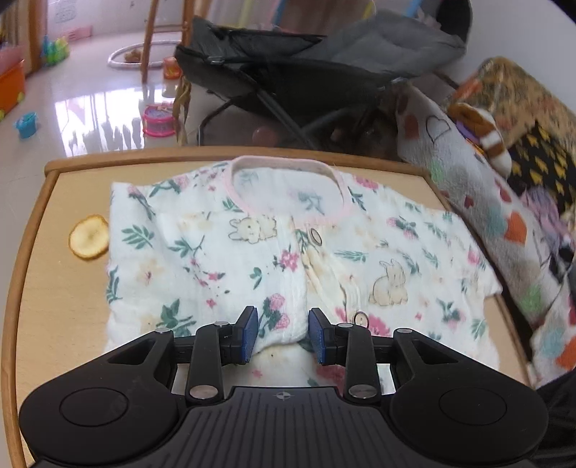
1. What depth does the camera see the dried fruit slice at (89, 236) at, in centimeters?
16.5 cm.
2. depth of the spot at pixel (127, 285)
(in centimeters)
13.7 cm.
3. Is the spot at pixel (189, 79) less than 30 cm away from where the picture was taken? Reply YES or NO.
NO.
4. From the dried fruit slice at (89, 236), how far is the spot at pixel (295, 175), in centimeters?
19.5 cm.
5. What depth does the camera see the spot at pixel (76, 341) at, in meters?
0.126 m.
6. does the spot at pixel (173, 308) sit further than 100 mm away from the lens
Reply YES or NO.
YES.
